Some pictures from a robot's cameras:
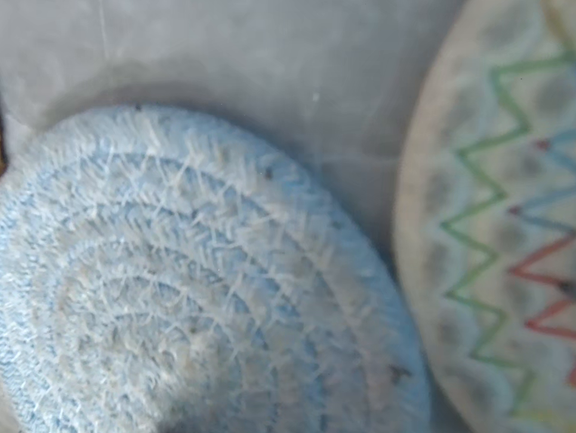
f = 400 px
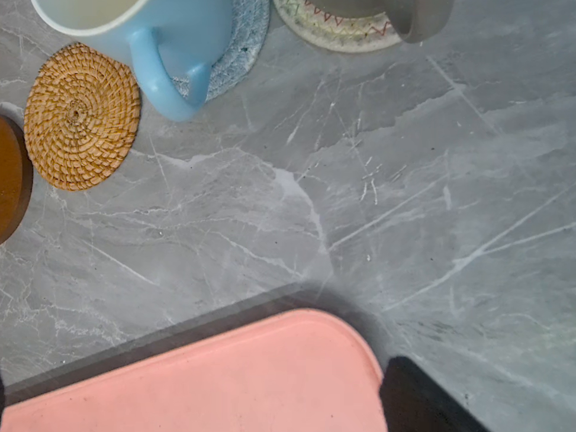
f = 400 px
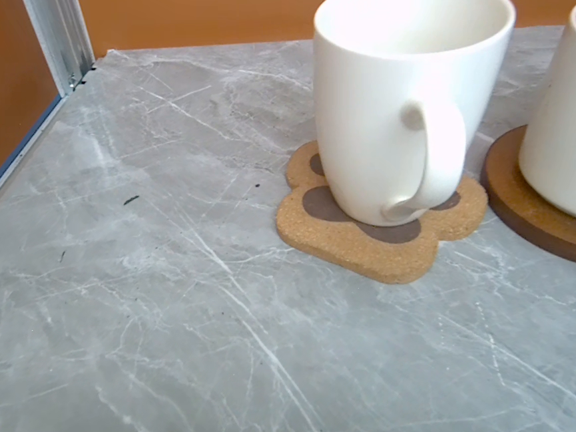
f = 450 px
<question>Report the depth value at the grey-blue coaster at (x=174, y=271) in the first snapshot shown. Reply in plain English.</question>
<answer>That's 7.4 centimetres.</answer>
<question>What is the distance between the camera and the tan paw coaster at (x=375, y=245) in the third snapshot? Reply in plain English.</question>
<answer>26.0 centimetres, roughly.</answer>
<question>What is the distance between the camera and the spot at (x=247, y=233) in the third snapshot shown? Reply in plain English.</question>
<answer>About 27.6 centimetres from the camera.</answer>
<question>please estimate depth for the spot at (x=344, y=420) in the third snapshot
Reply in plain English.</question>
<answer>19.9 centimetres or so.</answer>
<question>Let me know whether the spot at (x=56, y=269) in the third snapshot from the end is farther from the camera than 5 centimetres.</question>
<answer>yes</answer>
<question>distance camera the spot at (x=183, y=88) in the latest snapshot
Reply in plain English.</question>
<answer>It's about 40.6 centimetres away.</answer>
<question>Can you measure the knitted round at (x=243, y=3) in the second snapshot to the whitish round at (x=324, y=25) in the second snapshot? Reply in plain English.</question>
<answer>Estimated: 5.5 centimetres.</answer>
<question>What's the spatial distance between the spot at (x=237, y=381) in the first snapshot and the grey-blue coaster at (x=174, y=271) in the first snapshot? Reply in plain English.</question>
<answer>They're about 2.4 centimetres apart.</answer>
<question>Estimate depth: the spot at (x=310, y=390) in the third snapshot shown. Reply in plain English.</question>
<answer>Maybe 20.8 centimetres.</answer>
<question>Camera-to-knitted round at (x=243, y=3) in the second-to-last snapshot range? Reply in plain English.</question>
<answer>Close to 24.1 centimetres.</answer>
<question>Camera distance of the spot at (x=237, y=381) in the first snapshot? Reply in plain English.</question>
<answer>Roughly 7.8 centimetres.</answer>
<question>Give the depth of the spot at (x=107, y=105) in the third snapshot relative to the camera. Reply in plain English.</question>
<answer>The camera is 39.2 centimetres from the spot at (x=107, y=105) in the third snapshot.</answer>
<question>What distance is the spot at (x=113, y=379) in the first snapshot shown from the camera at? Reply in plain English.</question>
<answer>The camera is 8.6 centimetres from the spot at (x=113, y=379) in the first snapshot shown.</answer>
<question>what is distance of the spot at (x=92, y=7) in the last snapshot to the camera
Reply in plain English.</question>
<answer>Around 47.0 centimetres.</answer>
